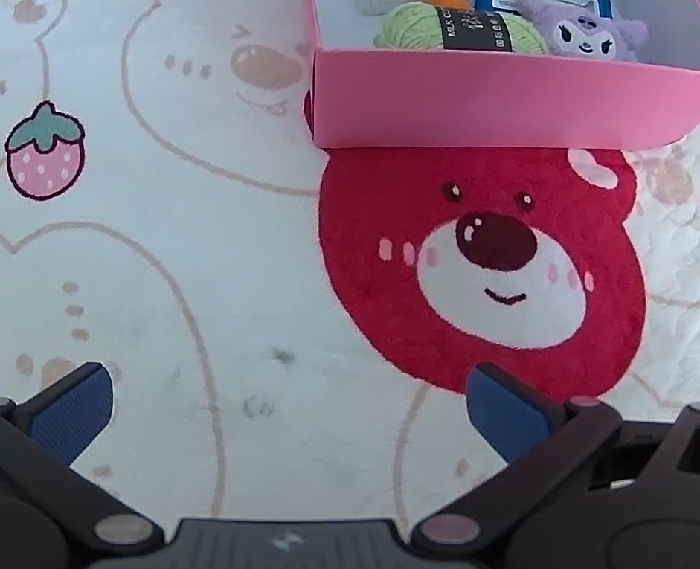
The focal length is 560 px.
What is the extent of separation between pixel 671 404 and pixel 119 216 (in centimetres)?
37.9

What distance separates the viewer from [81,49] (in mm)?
352

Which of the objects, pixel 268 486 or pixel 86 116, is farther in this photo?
pixel 86 116

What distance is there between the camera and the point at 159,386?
0.970ft

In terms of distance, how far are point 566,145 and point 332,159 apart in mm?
167

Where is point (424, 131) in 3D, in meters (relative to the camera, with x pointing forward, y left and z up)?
(0.332, -0.047, 0.094)

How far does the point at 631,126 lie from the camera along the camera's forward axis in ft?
1.099

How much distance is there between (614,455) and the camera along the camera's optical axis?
3.56 inches

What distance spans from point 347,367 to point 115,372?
13.2cm

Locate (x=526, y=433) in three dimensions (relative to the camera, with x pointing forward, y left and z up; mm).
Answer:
(111, -38, -32)

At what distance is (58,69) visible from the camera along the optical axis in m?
0.345

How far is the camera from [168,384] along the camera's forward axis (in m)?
0.296

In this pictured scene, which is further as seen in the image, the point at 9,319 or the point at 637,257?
the point at 637,257

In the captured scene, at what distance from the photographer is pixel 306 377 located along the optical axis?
307 millimetres

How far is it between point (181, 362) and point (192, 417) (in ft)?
0.106

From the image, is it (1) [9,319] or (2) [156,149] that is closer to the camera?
(1) [9,319]

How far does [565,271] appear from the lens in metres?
0.342
